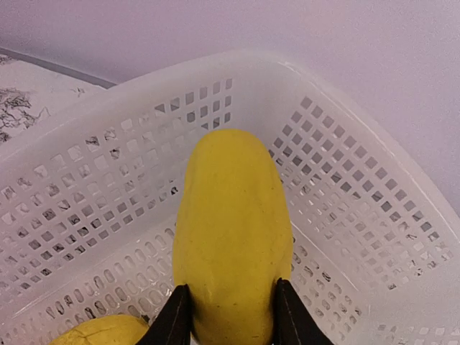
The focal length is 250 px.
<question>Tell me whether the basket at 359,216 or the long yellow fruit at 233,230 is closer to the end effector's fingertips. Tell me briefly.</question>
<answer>The long yellow fruit is the closer one.</answer>
